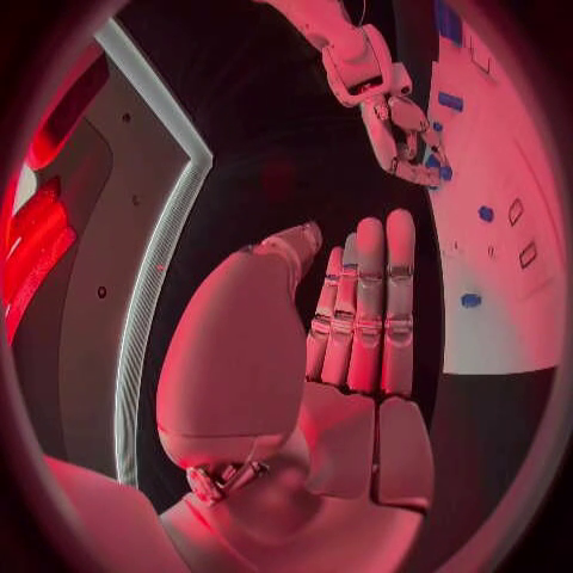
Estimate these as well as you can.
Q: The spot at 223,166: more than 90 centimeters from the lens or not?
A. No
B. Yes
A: B
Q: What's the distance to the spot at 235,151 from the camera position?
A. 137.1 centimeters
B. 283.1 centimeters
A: A
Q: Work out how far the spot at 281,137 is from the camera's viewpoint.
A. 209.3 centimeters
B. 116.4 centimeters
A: B
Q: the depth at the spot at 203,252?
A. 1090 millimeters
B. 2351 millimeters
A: A
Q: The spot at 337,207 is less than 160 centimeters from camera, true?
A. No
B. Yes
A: B
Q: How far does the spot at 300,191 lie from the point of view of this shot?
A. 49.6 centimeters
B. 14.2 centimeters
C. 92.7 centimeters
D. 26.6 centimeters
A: C
